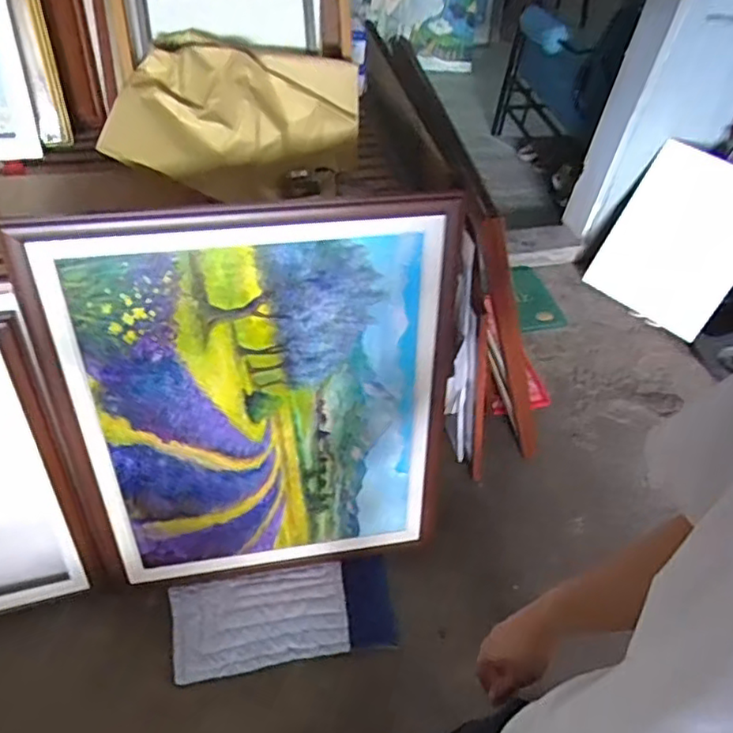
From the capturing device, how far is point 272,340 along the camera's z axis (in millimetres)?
1139

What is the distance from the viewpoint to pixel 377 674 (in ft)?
4.467

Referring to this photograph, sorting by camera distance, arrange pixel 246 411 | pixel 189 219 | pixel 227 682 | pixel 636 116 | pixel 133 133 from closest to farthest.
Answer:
1. pixel 189 219
2. pixel 133 133
3. pixel 246 411
4. pixel 227 682
5. pixel 636 116

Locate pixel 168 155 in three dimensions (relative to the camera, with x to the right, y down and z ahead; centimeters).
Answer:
(-33.9, -36.0, 107.8)

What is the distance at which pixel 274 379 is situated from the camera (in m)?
1.179

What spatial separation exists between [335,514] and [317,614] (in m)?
0.226

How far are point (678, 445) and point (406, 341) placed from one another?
81.9cm

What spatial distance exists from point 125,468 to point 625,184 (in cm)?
193.5

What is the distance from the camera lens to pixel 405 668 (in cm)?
135.5

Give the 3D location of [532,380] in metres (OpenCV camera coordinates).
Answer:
(0.506, 0.042, 1.917)

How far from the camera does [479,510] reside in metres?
1.593

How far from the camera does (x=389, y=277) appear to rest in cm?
111.6

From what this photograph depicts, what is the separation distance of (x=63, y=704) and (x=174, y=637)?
0.756 ft

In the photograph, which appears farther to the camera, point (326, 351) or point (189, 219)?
point (326, 351)

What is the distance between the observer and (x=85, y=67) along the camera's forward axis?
1.232 metres

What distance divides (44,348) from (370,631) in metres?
0.897

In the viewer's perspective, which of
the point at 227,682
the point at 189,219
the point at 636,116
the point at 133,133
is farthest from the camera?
the point at 636,116

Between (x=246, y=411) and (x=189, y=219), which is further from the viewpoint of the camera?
(x=246, y=411)

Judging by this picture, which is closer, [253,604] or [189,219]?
[189,219]

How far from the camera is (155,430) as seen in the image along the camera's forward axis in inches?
46.70

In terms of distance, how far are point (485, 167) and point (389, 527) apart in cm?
176.7

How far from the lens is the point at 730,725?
259mm

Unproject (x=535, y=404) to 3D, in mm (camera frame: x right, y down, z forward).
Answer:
(505, 112, 1877)
